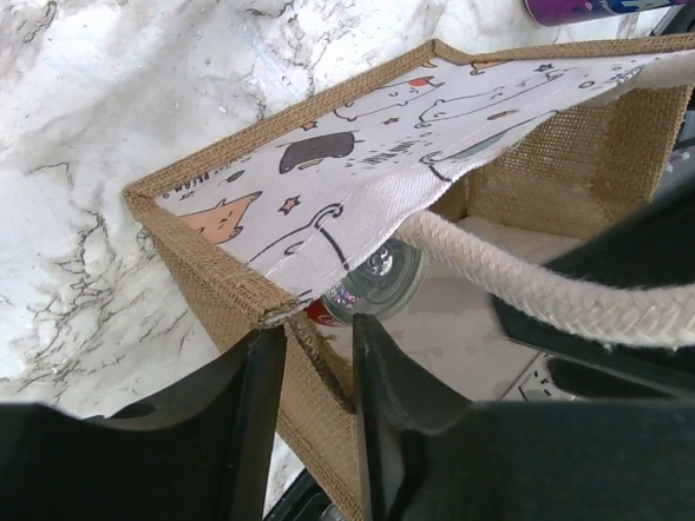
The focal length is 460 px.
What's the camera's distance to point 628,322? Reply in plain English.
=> Relative to the camera, point 628,322 sits at a depth of 0.09 m.
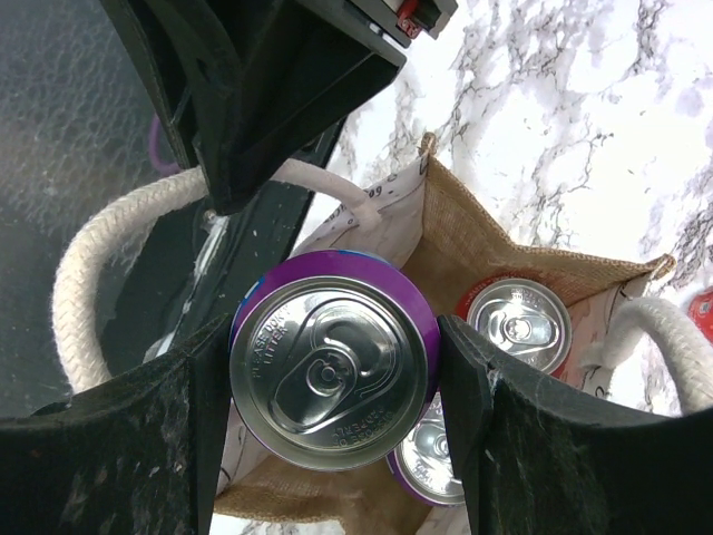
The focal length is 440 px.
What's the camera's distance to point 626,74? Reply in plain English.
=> Relative to the camera, point 626,74 sits at a depth of 0.38 m.
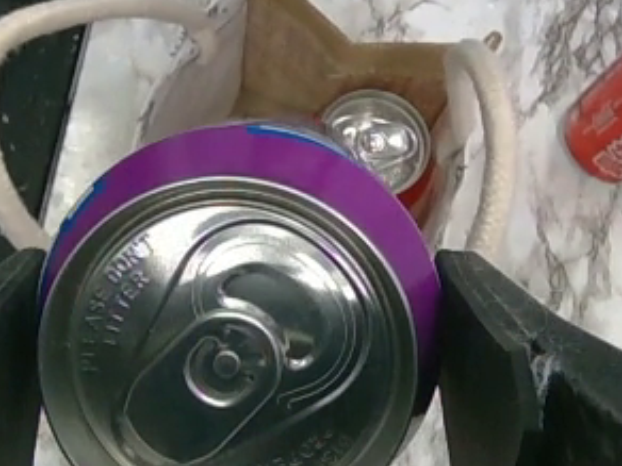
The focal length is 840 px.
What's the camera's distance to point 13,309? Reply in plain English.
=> Relative to the camera, point 13,309 sits at a depth of 0.12 m.
